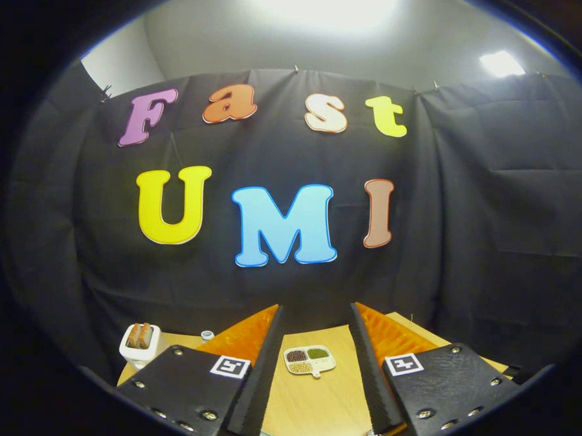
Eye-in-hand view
pixel <313, 220> distance to camera - 732 mm.
range to pixel <394, 274> - 817 mm.
distance camera to pixel <211, 262> - 665 mm.
camera-to-pixel <237, 235> distance - 683 mm.
